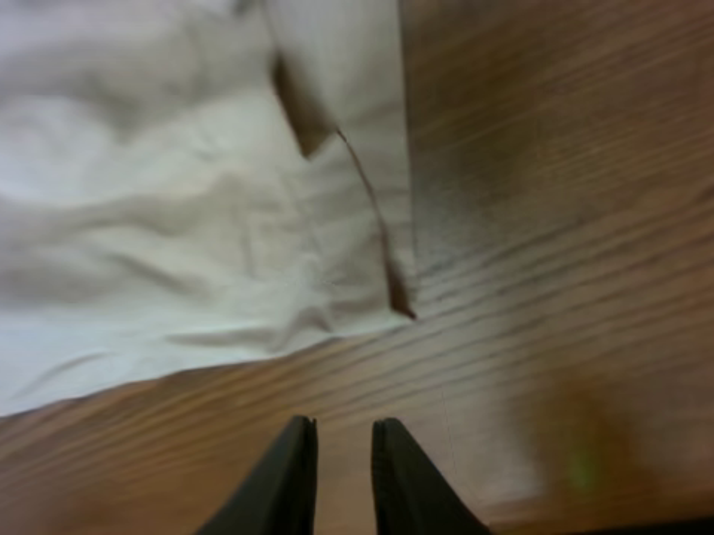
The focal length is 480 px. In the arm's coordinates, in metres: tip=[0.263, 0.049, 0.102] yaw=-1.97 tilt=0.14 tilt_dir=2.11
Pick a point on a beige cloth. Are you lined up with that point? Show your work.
Beige cloth: at (119, 242)
Going straight down, the gripper lands at: (367, 207)
Error right in the image ≈ -0.109 m
Error up in the image ≈ -0.023 m
Image right, in the arm's axes = (cos(yaw), sin(yaw)) = (cos(-1.97), sin(-1.97)) = (-0.389, -0.921)
Image up, in the arm's axes = (-sin(yaw), cos(yaw)) = (0.921, -0.389)
Move = error right * image right + error up * image up = -0.109 * (-0.389, -0.921) + (-0.023) * (0.921, -0.389) = (0.021, 0.109) m
Goal = tip + move = (0.263, 0.049) + (0.021, 0.109) = (0.284, 0.158) m
Length of the move = sqrt(0.021^2 + 0.109^2) = 0.111 m
Lined up (within 0.02 m)? 0.111 >= 0.02, so no
